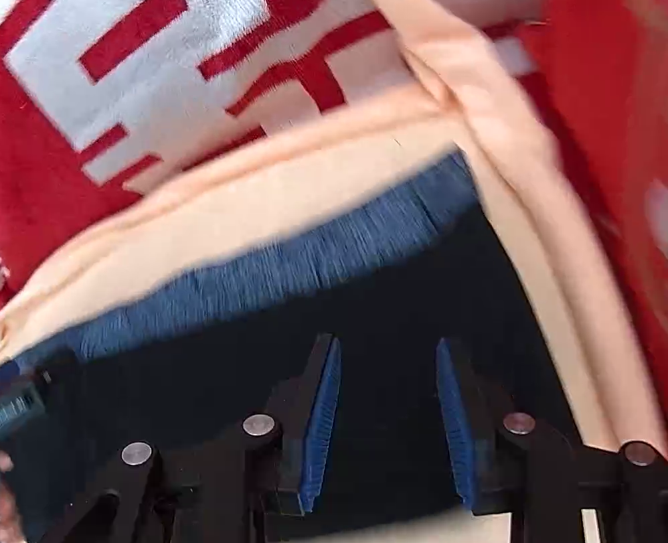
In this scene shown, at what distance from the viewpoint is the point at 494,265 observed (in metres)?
0.171

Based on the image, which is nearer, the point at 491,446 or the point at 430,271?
the point at 491,446

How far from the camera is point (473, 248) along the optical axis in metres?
0.176

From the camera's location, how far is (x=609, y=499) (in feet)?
0.192

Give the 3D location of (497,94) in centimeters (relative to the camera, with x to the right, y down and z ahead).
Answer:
(8.5, -9.4, 19.1)

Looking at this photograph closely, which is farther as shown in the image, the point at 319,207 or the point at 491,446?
the point at 319,207

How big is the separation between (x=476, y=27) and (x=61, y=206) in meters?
0.348

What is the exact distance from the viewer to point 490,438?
0.074 metres

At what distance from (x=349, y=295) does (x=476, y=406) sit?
4.34 inches

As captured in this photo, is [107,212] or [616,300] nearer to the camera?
[616,300]

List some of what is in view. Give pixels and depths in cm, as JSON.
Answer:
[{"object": "peach cloth", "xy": [497, 107], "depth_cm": 19.3}, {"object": "pants", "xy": [396, 321], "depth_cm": 17.7}]

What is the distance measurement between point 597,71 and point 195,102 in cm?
22.2

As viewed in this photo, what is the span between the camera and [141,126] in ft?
0.789

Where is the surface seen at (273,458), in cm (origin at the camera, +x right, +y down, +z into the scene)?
(-1.3, 3.8, 7.8)

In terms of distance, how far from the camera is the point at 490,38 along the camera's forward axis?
0.196 meters

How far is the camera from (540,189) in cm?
17.2

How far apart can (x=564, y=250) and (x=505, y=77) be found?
0.324 ft

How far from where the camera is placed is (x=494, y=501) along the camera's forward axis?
2.57 inches
